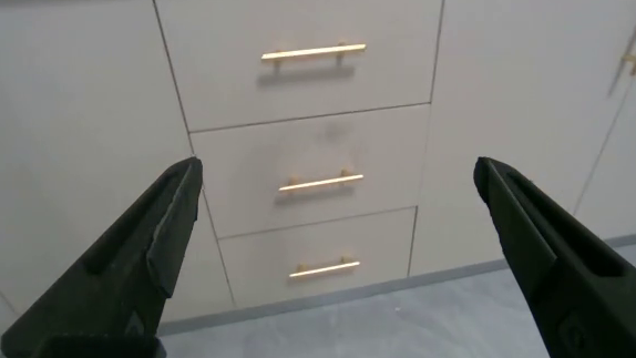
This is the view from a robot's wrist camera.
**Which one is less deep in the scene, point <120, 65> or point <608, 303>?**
Point <608, 303>

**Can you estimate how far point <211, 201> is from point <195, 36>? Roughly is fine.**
29 centimeters

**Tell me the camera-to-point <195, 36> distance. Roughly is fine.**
51 centimeters

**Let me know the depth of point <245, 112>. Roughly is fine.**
59 centimeters

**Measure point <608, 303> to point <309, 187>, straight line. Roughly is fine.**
64 centimeters

